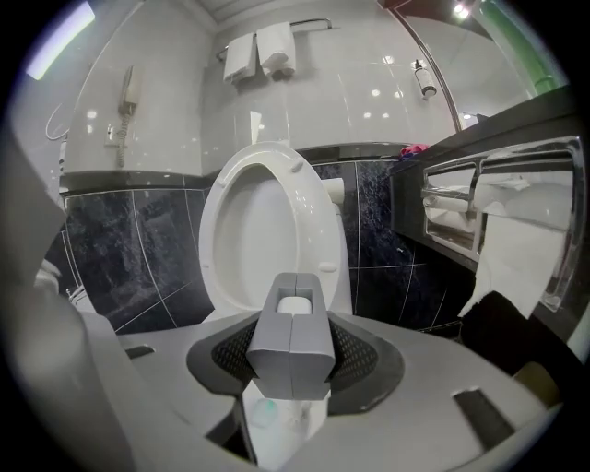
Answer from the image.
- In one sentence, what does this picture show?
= It shows a grey gripper in front of a white toilet with its seat up, in a bathroom with light and dark wall tiles.
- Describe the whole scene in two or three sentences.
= A fisheye view shows a bathroom with a white toilet whose seat is raised, in front of a wall with pale tiles above and dark marbled tiles below. White towels hang from a rail on the back wall, a phone-like handset is mounted on the left wall, and toilet paper hangs from a metal holder on the right. Grey gripper parts fill the foreground.
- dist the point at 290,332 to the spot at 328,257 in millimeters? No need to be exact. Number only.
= 187
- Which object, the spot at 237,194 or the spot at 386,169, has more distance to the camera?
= spot at 386,169
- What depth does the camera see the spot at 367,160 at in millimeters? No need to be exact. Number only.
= 417
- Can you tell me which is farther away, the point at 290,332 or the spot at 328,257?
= spot at 328,257
